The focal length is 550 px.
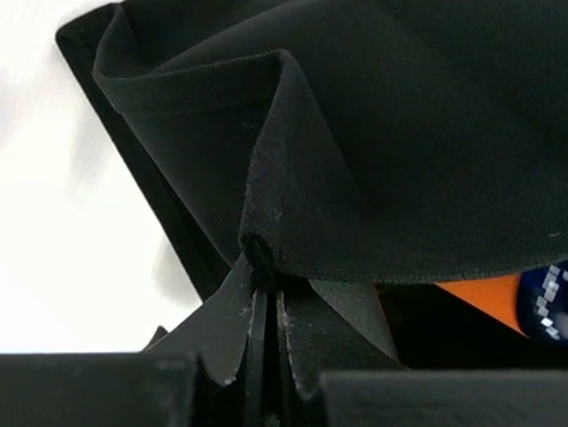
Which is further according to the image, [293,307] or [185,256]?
[185,256]

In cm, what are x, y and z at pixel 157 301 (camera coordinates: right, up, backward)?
(-8.2, -5.7, -35.9)

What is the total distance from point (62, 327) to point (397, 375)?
1.092ft

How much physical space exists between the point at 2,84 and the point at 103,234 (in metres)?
0.101

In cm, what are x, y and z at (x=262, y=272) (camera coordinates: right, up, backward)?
(-0.5, -1.3, -12.4)

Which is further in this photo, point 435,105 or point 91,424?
point 435,105

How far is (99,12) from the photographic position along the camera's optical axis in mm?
284

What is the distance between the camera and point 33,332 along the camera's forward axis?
0.322m

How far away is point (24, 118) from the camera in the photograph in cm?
28.5

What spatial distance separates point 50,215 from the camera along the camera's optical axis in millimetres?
307

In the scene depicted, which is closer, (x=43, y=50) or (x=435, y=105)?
(x=435, y=105)

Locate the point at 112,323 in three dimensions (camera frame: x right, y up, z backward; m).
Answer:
(-0.108, -0.069, -0.347)

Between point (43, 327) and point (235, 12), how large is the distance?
0.702ft

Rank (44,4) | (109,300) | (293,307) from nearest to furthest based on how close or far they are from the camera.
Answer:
(293,307) < (44,4) < (109,300)

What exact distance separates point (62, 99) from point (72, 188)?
5.1 centimetres

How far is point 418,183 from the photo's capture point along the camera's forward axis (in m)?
0.156

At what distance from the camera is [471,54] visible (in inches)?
6.69

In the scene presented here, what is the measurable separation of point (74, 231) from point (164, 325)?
3.58 inches

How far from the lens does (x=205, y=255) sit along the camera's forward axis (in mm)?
354

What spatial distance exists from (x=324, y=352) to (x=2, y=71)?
260mm

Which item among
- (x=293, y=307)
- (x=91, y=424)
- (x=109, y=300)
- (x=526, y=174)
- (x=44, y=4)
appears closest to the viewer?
(x=91, y=424)

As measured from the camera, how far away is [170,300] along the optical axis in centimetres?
36.4

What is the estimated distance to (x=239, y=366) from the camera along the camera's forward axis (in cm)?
7.5
